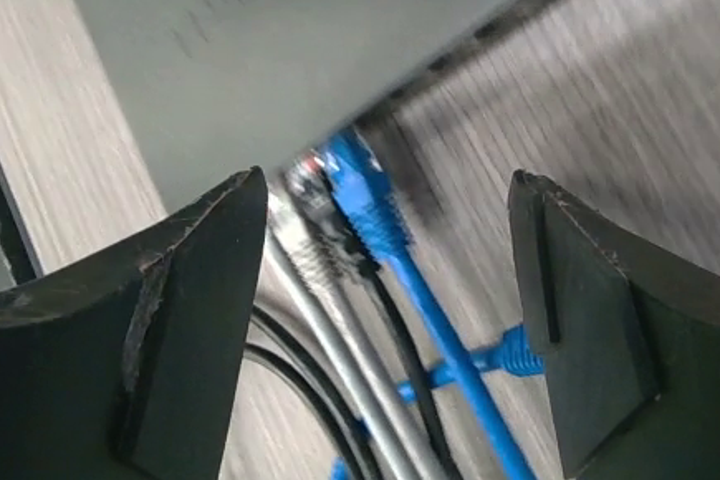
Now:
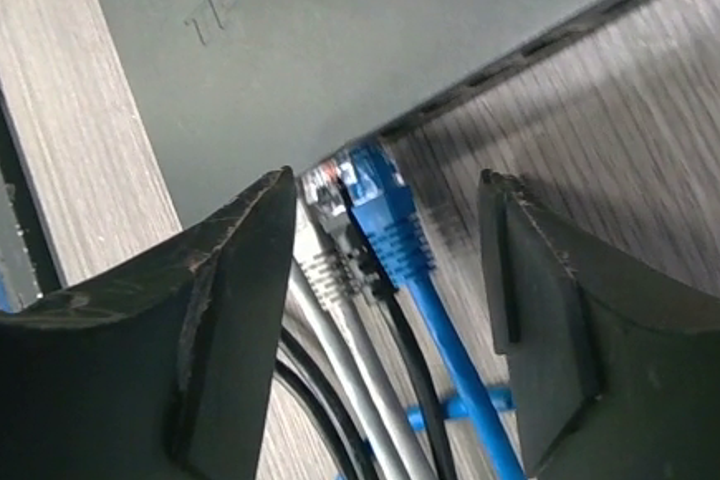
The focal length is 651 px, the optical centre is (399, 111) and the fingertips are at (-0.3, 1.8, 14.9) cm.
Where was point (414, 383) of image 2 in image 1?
[402, 356]
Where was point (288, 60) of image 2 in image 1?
[268, 64]
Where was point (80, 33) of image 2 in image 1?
[63, 63]
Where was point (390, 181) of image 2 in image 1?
[367, 166]
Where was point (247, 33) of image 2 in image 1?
[229, 43]
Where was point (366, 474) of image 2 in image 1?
[363, 453]
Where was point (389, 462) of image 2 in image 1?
[385, 438]
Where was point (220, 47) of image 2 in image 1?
[205, 57]
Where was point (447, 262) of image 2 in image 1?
[425, 239]
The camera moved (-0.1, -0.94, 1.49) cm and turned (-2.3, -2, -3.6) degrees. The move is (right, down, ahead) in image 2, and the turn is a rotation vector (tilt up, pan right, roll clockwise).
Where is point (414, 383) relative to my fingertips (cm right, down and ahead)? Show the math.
Match in image 1: (402, 356)
Lens distortion: small
Without the rotation = (402, 356) rotated by (2.3, 2, 3.6) degrees = (410, 327)
Parallax in y = 327 - 383 = -56 px
Pixels from centre = 327 - 111 = 216 px
Depth = (focal length * move down - pixels from centre * move ahead) / parallax = (651 * (-0.94) - 216 * 1.49) / (-56) = (-611.94 - 321.84) / (-56) = -933.78 / (-56) = 16.7 cm
Right of the camera = (x - centre x) * depth / focal length = (414 - 399) * 16.7 / 651 = 0.4 cm
Down from the camera = (y - centre y) * depth / focal length = (383 - 111) * 16.7 / 651 = 7.0 cm
Offset = (right, down, depth) - fingertips = (0.4, 7.0, 16.7) - (-0.3, 1.8, 14.9) = (0.7, 5.2, 1.8) cm
Between the fingers? no
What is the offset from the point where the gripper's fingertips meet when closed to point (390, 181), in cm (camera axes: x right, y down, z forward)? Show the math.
Match in image 1: (367, 166)
Lens distortion: small
Without the rotation = (367, 166) rotated by (2.3, 2, 3.6) degrees = (387, 138)
Parallax in y = 138 - 181 = -43 px
Pixels from centre = 138 - 111 = 27 px
Depth = (focal length * move down - pixels from centre * move ahead) / parallax = (651 * (-0.94) - 27 * 1.49) / (-43) = (-611.94 - 40.23) / (-43) = -652.17 / (-43) = 15.2 cm
Right of the camera = (x - centre x) * depth / focal length = (390 - 399) * 15.2 / 651 = -0.2 cm
Down from the camera = (y - centre y) * depth / focal length = (181 - 111) * 15.2 / 651 = 1.6 cm
Offset = (right, down, depth) - fingertips = (-0.2, 1.6, 15.2) - (-0.3, 1.8, 14.9) = (0.1, -0.2, 0.3) cm
Between the fingers? yes
